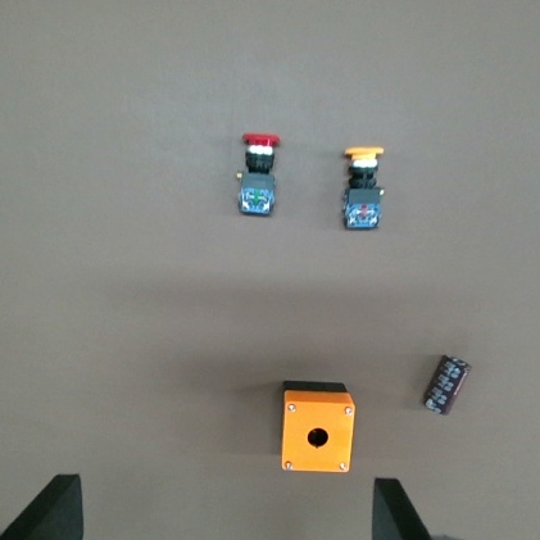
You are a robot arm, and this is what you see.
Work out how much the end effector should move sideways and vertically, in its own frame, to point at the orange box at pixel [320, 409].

71 mm to the right, 84 mm down

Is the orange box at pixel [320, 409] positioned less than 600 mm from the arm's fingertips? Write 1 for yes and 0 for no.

1

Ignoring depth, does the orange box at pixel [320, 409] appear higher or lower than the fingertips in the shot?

higher

